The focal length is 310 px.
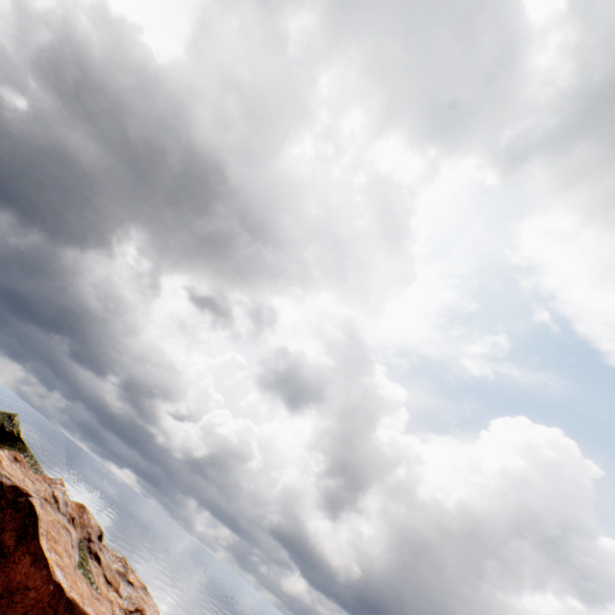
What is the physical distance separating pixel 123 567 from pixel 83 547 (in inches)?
328

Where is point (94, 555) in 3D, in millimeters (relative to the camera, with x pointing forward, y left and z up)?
(40062, 27731, -32363)

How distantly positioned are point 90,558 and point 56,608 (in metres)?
17.1

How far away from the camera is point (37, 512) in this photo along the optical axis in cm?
2769

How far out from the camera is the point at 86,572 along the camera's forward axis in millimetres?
36750

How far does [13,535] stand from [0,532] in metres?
1.13

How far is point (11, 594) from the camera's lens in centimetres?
2402

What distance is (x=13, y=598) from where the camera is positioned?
78.8ft

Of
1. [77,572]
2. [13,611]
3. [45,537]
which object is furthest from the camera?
[77,572]

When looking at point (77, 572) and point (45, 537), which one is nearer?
point (45, 537)

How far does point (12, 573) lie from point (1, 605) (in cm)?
189

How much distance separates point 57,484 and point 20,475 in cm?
636

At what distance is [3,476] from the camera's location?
92.9 feet

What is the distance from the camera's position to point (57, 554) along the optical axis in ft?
94.1

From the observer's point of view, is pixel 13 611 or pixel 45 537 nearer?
pixel 13 611

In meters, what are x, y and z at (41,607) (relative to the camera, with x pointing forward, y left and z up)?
(24.75, 21.39, -24.17)

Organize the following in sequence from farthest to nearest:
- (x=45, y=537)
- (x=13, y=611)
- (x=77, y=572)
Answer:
(x=77, y=572) → (x=45, y=537) → (x=13, y=611)

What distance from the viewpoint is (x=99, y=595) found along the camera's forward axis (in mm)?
36125

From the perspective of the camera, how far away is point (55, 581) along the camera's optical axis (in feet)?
84.4

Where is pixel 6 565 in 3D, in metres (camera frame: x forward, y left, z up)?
(24.53, 24.03, -20.58)

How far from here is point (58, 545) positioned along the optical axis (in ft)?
98.3

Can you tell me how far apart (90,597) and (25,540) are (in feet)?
46.8

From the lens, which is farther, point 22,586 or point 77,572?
point 77,572
